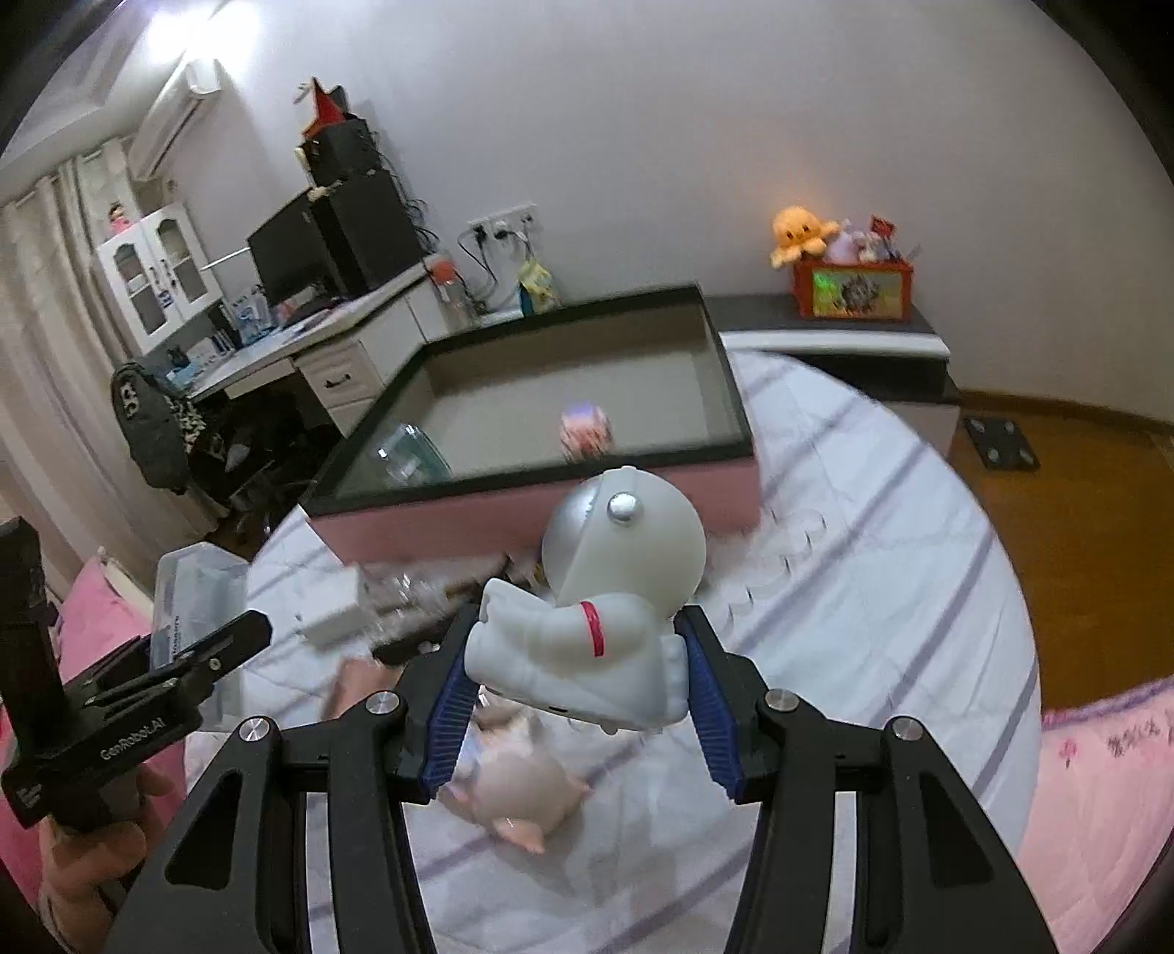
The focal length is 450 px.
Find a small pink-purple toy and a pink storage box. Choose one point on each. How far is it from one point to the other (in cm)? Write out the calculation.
Small pink-purple toy: at (585, 432), depth ≈ 23.4 cm
Pink storage box: at (443, 526), depth ≈ 25.1 cm
Difference in the image plane ≈ 9.5 cm
Depth difference = 25.1 − 23.4 = 1.7 cm
Total distance = √(difference in the image plane² + depth difference²) = √(9.5² + 1.7²) = 9.7 cm
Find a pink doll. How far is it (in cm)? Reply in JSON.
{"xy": [514, 786], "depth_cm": 13.5}
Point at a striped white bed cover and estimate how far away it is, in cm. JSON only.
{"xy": [844, 558], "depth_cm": 19.2}
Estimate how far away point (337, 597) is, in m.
0.24
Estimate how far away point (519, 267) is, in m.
1.31
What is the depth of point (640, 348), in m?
0.39
